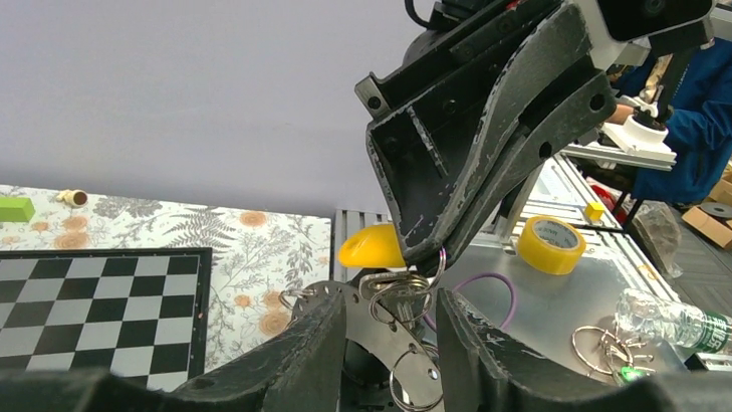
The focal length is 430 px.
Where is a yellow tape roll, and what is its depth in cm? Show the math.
Location: (551, 243)
Edges: (522, 233), (579, 258)
Size in pixels = sqrt((579 - 522)**2 + (258 - 233)**2) = 62 px
Actual size ~ 10.0 cm
Distance from the camera = focal length * actual size / size in pixels = 430 * 10.0 / 62 = 69.4 cm
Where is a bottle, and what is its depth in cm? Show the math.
Location: (652, 317)
Edges: (688, 347), (699, 308)
Size in pixels = sqrt((699 - 688)**2 + (347 - 308)**2) = 41 px
Actual size ~ 5.9 cm
Distance from the camera = focal length * actual size / size in pixels = 430 * 5.9 / 41 = 61.9 cm
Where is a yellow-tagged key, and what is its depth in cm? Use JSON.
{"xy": [371, 246], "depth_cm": 16.1}
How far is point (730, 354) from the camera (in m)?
0.62
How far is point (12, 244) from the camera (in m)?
0.55
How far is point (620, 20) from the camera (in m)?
0.19
